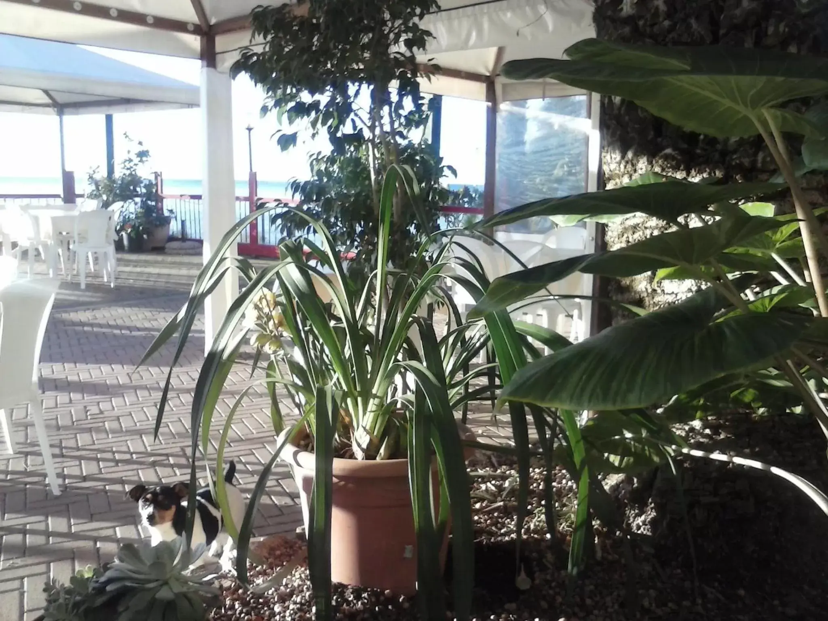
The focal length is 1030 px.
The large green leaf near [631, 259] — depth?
2.04 metres
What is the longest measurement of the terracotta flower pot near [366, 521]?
0.49 metres
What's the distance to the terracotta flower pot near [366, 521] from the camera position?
2.49 metres
